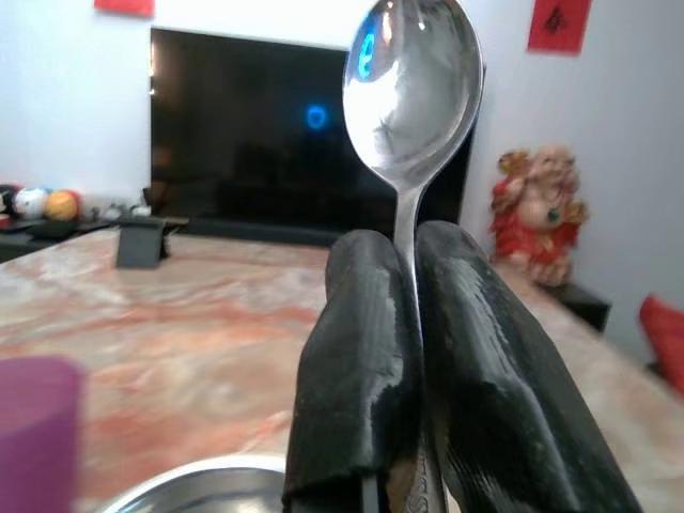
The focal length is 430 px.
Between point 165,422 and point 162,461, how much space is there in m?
0.041

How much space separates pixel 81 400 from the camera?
22.2 centimetres

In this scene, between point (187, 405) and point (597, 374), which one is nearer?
point (187, 405)

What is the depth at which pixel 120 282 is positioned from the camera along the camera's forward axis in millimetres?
596

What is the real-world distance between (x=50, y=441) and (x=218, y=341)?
25.4 cm

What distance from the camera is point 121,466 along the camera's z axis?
274 millimetres

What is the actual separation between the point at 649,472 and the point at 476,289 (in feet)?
1.188

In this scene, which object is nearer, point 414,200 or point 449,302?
point 449,302

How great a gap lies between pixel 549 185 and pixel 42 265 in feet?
4.405

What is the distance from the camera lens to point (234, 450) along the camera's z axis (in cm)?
29.7

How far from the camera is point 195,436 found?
0.307 metres

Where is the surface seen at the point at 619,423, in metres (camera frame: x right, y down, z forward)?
(0.242, 0.149, 0.377)

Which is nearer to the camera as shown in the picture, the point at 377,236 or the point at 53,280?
the point at 377,236

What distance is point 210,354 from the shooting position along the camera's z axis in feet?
1.380

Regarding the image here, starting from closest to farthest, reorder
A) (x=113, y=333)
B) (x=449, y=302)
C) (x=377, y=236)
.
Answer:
(x=449, y=302) → (x=377, y=236) → (x=113, y=333)

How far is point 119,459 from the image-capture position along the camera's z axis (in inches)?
11.02

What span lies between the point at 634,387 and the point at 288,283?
17.53 inches

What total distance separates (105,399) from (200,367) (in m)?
0.081

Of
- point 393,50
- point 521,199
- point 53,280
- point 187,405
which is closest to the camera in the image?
point 393,50

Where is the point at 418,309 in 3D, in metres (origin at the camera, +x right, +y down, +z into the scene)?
(0.013, 0.010, 0.072)

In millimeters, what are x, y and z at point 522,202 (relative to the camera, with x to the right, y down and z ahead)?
(576, -159, 1381)

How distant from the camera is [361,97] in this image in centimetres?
11.9

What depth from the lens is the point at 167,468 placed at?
27.5 centimetres
